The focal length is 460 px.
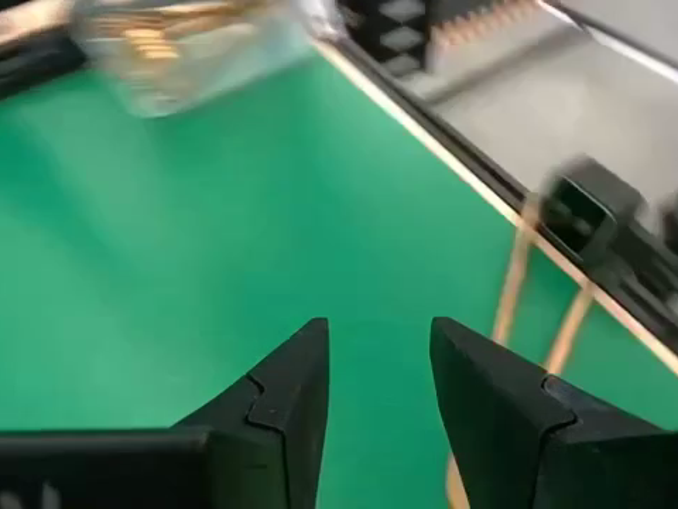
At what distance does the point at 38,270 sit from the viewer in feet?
1.07

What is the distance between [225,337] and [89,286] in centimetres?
11.0

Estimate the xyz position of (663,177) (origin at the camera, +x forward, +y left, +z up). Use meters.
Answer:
(1.283, -0.915, 0.217)

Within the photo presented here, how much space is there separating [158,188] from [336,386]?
0.22 m

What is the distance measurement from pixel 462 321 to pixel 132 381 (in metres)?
0.20

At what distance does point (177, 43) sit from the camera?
0.40m

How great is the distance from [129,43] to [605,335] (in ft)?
1.39

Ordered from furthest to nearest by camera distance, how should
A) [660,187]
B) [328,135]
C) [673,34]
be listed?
1. [673,34]
2. [660,187]
3. [328,135]

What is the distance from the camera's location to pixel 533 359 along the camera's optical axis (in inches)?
10.41

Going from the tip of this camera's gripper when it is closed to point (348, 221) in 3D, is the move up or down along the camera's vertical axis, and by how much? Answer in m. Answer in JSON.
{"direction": "up", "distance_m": 0.044}

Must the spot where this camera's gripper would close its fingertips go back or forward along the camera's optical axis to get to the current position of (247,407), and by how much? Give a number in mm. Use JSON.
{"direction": "back", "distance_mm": 45}

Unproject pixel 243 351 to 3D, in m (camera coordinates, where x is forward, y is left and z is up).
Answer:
(0.280, 0.058, -0.059)

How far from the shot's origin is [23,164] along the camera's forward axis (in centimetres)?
39.4

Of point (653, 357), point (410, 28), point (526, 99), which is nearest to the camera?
point (653, 357)

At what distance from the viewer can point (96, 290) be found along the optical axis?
1.026 feet

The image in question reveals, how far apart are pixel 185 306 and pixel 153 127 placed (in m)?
0.20

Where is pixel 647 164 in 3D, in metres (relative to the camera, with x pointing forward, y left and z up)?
(1.311, -0.890, 0.259)

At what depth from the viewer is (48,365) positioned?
0.28m

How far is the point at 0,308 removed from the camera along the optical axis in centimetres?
30.9

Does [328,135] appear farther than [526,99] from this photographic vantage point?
No

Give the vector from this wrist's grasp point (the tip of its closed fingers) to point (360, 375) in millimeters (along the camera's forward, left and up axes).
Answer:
(157, -3, -50)

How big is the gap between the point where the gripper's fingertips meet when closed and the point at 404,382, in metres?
0.17

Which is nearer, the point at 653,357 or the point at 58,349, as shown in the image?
the point at 653,357

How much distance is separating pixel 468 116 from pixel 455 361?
59.53 inches

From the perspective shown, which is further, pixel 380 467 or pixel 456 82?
pixel 456 82

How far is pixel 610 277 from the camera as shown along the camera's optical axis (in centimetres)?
28.3

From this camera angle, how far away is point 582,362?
10.30 inches
